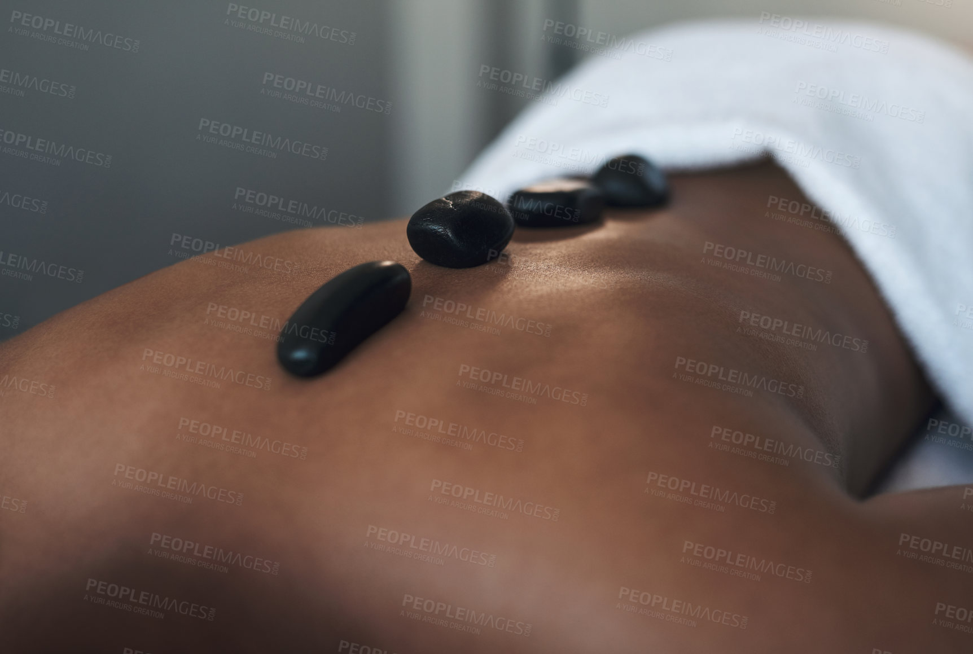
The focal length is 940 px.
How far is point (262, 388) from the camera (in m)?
0.40
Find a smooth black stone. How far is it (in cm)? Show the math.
Position in the image: (342, 316)
Endpoints: (280, 364), (404, 268)
Span in pixels = √((404 - 280)² + (364 - 268)²) = 157 px
True span ≈ 6.8 cm
Depth = focal length × true span / span in pixels = 940 × 6.8 / 157 = 40.7 cm
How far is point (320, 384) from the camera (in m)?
0.39
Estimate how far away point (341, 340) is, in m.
0.40
